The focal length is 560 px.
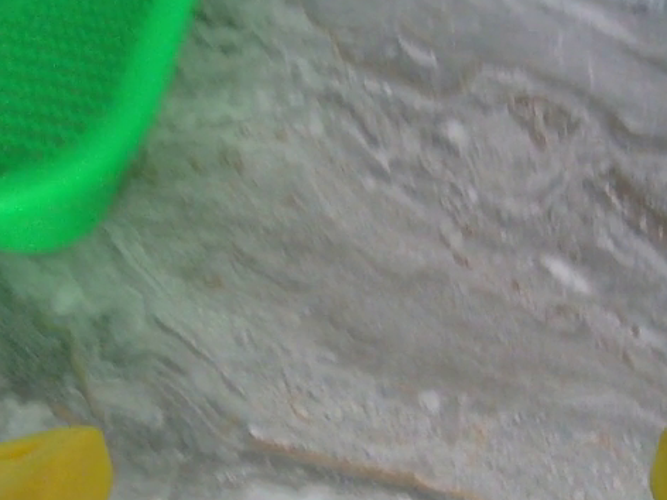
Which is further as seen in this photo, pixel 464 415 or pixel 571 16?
pixel 571 16

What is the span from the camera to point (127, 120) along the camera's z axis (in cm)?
19.7

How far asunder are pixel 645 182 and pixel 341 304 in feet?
0.740

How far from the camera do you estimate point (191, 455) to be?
23.9cm

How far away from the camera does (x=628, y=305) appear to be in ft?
1.000

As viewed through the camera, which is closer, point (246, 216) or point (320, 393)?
point (320, 393)

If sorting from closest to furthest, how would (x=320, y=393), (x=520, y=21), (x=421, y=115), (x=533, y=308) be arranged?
(x=320, y=393)
(x=533, y=308)
(x=421, y=115)
(x=520, y=21)

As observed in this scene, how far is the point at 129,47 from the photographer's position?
0.332 metres

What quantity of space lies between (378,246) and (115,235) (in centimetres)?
13.3

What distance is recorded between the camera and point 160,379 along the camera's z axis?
9.92 inches

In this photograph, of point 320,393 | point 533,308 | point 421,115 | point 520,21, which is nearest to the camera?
point 320,393

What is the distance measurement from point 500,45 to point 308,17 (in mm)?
139

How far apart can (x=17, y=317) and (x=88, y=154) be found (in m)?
0.110

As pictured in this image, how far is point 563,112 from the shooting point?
1.216 feet

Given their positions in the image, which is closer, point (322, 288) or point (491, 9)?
point (322, 288)

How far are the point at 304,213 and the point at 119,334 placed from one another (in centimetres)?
10.9

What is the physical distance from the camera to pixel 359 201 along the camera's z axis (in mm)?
311

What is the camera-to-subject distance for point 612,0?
1.446ft

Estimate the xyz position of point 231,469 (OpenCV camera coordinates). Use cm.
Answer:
(-4.3, 9.4, 23.8)

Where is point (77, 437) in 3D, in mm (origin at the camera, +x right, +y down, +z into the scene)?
(-40, 29, 89)

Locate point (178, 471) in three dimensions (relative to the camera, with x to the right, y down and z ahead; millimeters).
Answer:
(-65, 93, 235)

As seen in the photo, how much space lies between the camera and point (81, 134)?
299 mm
